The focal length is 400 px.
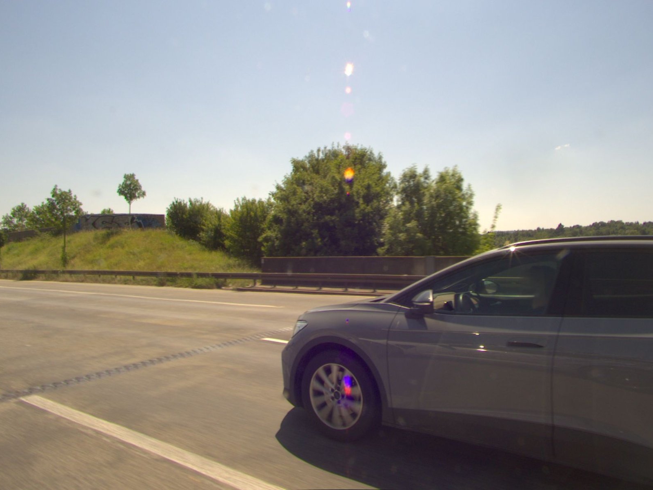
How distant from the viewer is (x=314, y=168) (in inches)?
1049

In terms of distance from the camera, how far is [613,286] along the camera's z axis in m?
2.62

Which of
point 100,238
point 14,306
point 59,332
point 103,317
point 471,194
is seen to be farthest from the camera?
point 100,238

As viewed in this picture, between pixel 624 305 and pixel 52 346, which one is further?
pixel 52 346

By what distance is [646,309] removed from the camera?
7.33 ft

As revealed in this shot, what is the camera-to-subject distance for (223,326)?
879 cm

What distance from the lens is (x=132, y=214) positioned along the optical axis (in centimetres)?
4864

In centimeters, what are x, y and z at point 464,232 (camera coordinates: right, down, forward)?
(667, -59, 1913)

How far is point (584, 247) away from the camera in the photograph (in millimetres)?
2589

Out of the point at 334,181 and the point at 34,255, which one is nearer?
the point at 334,181

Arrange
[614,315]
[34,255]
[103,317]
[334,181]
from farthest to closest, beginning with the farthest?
[34,255], [334,181], [103,317], [614,315]

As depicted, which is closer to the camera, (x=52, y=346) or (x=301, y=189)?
(x=52, y=346)

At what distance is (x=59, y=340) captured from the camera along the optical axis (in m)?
7.40

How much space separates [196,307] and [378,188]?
14567 mm

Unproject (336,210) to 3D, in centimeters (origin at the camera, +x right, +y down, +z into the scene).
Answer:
(62, -189, 2289)

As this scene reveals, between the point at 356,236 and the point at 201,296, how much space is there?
9.59 meters

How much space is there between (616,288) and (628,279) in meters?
0.12

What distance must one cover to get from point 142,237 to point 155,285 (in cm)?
1914

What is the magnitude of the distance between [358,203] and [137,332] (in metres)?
16.3

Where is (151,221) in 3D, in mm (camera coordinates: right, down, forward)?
(-21051, -2650, 49424)

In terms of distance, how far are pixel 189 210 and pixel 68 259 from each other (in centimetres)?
1213

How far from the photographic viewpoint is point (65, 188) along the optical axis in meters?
36.7

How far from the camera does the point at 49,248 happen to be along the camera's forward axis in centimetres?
4514
